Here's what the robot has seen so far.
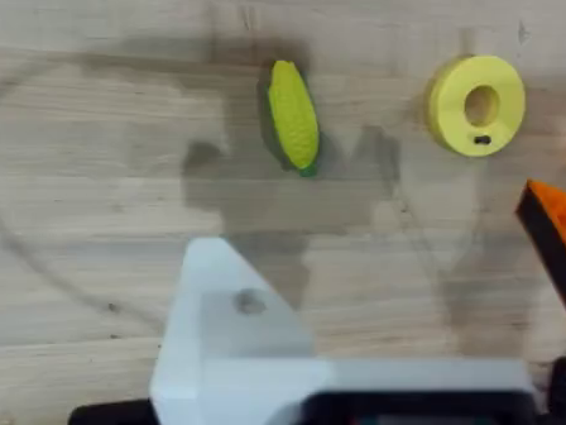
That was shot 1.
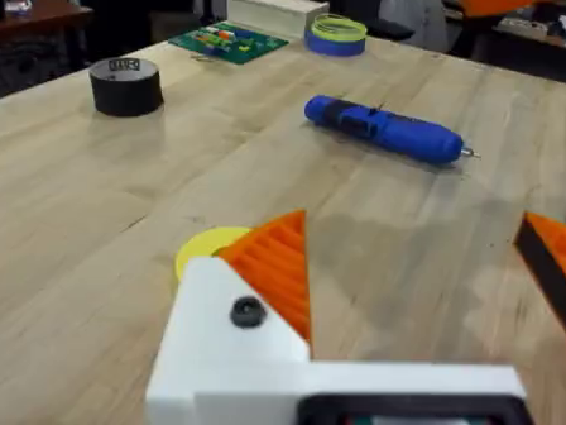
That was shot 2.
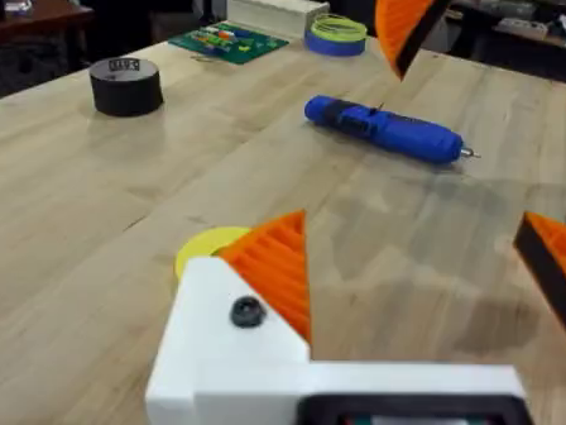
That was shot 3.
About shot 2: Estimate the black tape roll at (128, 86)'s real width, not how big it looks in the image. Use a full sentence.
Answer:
From the image, the width of the black tape roll at (128, 86) is estimated at 8.2 cm.
